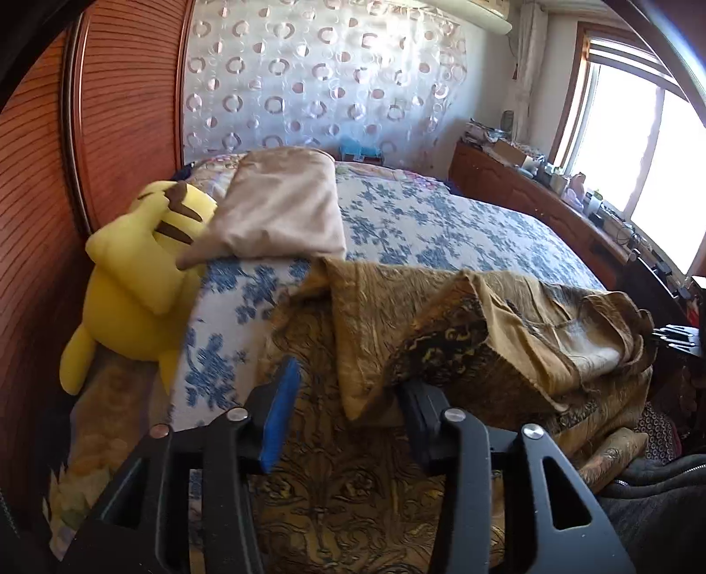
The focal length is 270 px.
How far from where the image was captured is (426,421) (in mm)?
75

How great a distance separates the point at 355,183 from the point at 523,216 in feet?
1.341

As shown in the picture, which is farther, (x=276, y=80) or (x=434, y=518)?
(x=276, y=80)

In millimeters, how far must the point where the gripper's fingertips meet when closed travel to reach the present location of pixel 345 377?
33

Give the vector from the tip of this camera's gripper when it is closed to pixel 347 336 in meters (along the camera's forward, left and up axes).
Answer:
(0.047, -0.001, 0.009)

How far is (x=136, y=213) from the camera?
0.325m

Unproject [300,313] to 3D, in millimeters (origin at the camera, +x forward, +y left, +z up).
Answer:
(197, 33, -12)

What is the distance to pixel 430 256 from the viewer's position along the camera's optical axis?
0.982ft

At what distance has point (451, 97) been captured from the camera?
1646mm

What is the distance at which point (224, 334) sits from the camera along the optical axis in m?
0.178

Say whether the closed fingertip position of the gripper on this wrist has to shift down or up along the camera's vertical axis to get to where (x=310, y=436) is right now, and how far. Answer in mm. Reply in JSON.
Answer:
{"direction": "down", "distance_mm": 44}

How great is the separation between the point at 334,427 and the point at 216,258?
0.181 meters

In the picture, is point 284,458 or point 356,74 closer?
point 284,458

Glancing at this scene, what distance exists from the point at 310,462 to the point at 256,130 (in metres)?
2.112

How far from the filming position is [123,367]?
1.123 feet

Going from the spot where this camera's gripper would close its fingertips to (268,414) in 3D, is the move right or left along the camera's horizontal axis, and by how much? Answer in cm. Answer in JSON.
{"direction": "left", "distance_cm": 2.4}

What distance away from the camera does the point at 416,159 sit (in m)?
2.011

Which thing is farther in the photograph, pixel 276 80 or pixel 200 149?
pixel 200 149

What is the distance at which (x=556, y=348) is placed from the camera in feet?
0.620

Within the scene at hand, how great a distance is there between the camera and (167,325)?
330 millimetres

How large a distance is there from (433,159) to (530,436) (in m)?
2.412

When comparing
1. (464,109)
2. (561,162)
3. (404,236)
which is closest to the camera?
(404,236)

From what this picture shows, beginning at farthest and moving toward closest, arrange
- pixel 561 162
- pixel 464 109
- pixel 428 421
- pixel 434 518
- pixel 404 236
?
pixel 464 109, pixel 561 162, pixel 404 236, pixel 434 518, pixel 428 421

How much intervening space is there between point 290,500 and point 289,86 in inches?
83.95

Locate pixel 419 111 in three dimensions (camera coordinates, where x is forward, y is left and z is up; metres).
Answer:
(1.722, -0.576, 1.450)

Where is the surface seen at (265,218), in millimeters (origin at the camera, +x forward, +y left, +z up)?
(257, 81, 79)

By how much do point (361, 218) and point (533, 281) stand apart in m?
0.224
